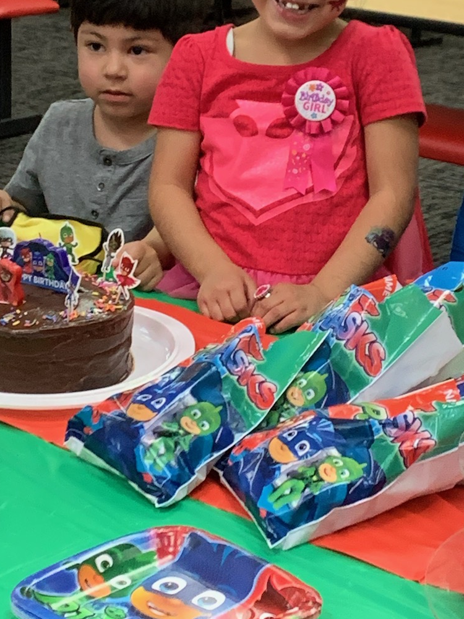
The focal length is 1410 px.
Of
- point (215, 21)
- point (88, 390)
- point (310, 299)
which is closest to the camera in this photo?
point (88, 390)

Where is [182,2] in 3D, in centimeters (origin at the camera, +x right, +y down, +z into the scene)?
(-8, -48, 217)

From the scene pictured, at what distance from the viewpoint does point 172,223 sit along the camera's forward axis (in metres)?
1.95

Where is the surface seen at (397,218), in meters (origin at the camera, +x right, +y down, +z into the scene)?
(0.23, -0.13, 1.93)

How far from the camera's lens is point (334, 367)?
1.39 metres

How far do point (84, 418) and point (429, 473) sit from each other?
1.06ft

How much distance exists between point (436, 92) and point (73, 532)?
425 cm

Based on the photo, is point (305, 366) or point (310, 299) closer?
point (305, 366)

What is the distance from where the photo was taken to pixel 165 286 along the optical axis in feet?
6.60

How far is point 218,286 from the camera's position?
1770mm

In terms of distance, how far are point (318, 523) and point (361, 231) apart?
2.48 feet

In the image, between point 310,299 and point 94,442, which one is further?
point 310,299

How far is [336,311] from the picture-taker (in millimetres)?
1425

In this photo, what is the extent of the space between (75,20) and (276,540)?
124 centimetres

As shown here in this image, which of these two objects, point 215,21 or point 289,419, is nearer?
point 289,419

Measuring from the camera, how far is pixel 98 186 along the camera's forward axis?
223cm

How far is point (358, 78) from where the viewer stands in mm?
1961

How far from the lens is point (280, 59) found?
1.97 m

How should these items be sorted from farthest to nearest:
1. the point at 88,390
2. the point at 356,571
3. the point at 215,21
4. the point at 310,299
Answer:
the point at 215,21
the point at 310,299
the point at 88,390
the point at 356,571

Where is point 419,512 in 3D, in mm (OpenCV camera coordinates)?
(169, 182, 1280)

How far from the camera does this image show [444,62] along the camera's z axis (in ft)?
19.2

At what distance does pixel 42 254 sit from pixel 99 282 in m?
0.07

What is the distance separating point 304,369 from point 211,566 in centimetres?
29
